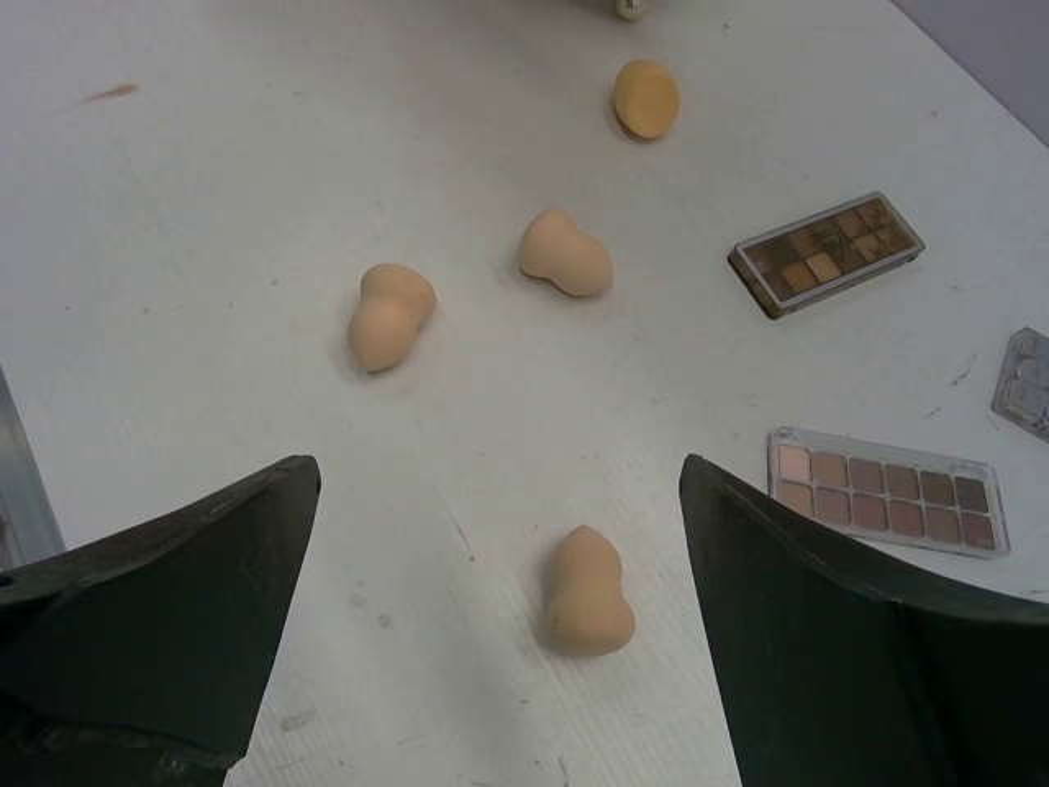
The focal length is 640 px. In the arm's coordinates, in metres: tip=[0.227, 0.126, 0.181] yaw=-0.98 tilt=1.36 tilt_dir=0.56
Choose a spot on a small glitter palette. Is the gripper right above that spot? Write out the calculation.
Small glitter palette: pixel (882, 492)
Where the gripper would land: (453, 598)
Offset right in the picture ~ 0.229 m
Offset up in the picture ~ 0.061 m
Picture right, in the arm's axes = (cos(yaw), sin(yaw)) = (cos(-0.98), sin(-0.98)) = (0.557, -0.830)
Picture up, in the arm's axes = (-sin(yaw), cos(yaw)) = (0.830, 0.557)
Move = offset right * picture right + offset up * picture up = 0.229 * (0.557, -0.830) + 0.061 * (0.830, 0.557) = (0.178, -0.156) m
Goal = tip + move = (0.227, 0.126) + (0.178, -0.156) = (0.405, -0.030) m
Distance to move = sqrt(0.178**2 + (-0.156)**2) = 0.237 m
Lined up (within 0.02 m)? 0.237 >= 0.02, so no
